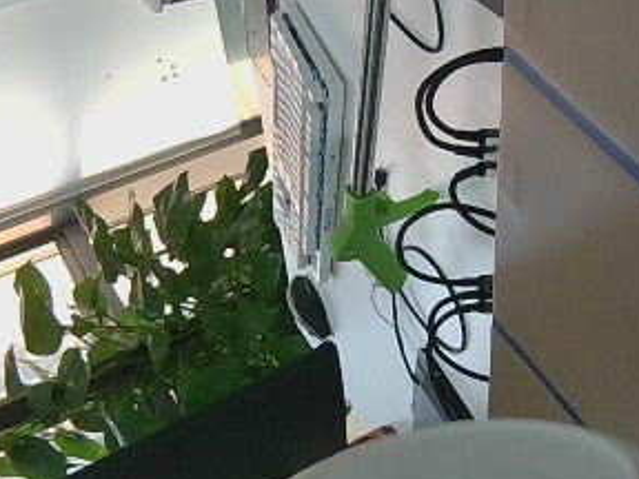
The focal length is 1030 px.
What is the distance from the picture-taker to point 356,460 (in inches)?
5.34

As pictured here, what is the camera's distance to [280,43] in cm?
111.8

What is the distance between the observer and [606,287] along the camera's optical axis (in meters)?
0.578

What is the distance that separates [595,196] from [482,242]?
0.312 m

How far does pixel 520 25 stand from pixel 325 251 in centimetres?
81.2

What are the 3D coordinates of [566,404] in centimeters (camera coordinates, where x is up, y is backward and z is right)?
(-11.4, -69.3, 16.9)

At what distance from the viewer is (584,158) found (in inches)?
21.59

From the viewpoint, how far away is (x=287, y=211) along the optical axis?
139.8cm

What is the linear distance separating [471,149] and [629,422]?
0.230m

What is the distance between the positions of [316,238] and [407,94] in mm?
423

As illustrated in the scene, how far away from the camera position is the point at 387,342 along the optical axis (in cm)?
128.9

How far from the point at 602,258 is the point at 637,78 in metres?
0.129

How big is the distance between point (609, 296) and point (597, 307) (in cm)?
1.8

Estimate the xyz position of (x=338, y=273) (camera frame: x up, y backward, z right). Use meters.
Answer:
(-0.046, -1.383, 0.025)

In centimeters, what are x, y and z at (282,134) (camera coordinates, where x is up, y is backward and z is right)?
(12.5, -125.0, -4.2)

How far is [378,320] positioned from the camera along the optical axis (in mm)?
1282

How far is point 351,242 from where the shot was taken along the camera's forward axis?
91.8cm

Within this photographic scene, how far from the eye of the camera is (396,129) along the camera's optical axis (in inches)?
38.72
